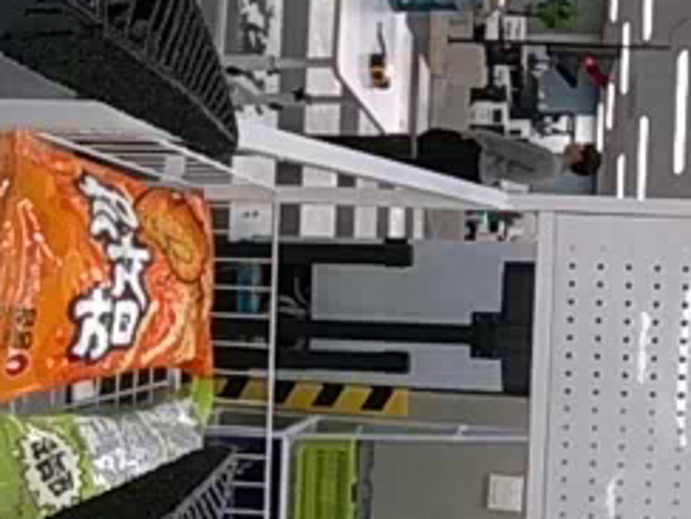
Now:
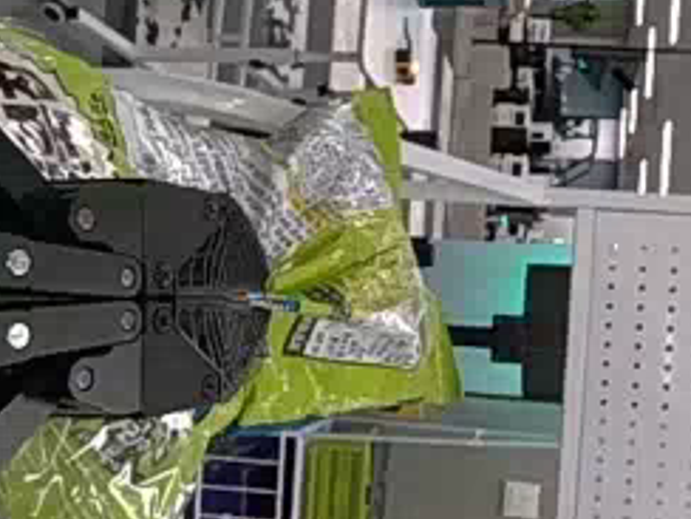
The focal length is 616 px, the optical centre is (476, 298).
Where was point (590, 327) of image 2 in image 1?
[553, 325]
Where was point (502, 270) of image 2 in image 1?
[479, 269]
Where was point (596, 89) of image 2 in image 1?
[572, 85]
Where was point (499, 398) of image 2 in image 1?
[480, 393]
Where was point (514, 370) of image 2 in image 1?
[493, 365]
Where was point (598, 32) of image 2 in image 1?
[574, 29]
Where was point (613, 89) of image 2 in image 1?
[589, 85]
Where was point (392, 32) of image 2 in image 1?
[366, 37]
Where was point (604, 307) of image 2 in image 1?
[566, 304]
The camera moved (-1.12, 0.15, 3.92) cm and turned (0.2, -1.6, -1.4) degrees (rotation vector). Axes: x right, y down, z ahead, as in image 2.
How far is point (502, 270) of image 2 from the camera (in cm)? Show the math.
Same point in image 1: (479, 269)
Lens distortion: small
With the camera's turn undone = (479, 269) rotated by (-0.2, 1.6, 1.4) degrees = (497, 271)
Disparity in x = 497 − 502 = -5 px, too small to triangulate
Estimated depth ≈ 226.4 cm
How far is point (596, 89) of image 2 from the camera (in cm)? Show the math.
Same point in image 1: (572, 85)
Lens distortion: small
With the camera's turn undone = (572, 85) rotated by (-0.2, 1.6, 1.4) degrees = (595, 89)
Disparity in x = 595 − 596 = -1 px, too small to triangulate
Estimated depth ≈ 863.1 cm
